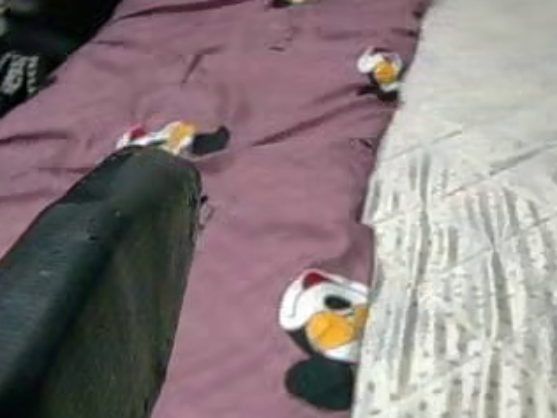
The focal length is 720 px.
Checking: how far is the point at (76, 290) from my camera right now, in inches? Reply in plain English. About 3 in from the camera.
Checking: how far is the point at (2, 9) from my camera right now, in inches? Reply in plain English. About 48 in from the camera.
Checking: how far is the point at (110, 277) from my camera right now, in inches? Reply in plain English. About 3 in from the camera.
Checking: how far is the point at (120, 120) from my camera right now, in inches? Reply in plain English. About 34 in from the camera.
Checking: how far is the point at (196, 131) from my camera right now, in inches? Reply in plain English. About 32 in from the camera.
